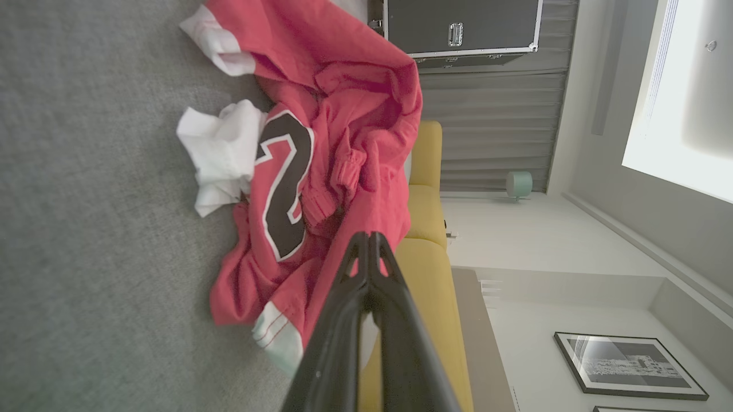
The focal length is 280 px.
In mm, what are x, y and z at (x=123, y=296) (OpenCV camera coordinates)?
(-96, 31, 107)

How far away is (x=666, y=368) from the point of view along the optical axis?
143.7cm

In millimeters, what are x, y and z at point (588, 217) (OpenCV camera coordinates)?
(2261, -13, 2794)

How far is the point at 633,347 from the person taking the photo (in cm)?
158.6

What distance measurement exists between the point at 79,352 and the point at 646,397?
6.945 feet

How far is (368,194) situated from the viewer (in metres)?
0.16

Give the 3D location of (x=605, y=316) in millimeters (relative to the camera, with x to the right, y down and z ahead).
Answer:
(1645, 676, 1873)

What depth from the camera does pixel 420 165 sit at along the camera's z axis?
109.91 inches

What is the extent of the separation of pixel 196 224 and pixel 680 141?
124.39 inches

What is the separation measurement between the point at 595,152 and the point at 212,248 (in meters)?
3.90

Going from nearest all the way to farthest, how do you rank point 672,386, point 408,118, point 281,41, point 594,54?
1. point 281,41
2. point 408,118
3. point 672,386
4. point 594,54

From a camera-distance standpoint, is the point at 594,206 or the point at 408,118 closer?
the point at 408,118

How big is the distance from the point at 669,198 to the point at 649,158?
42.1cm

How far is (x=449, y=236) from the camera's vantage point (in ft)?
8.20

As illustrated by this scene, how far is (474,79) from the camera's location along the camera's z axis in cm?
319.2

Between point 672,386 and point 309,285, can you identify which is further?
point 672,386

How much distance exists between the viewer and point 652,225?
2.19 m

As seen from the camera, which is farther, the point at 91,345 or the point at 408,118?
the point at 408,118

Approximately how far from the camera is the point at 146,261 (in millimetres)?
116

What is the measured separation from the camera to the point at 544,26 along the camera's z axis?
2.88 metres

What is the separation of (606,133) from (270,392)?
149.52 inches

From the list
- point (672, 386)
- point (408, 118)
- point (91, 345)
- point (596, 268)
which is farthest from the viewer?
point (596, 268)

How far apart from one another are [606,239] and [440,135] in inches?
67.24
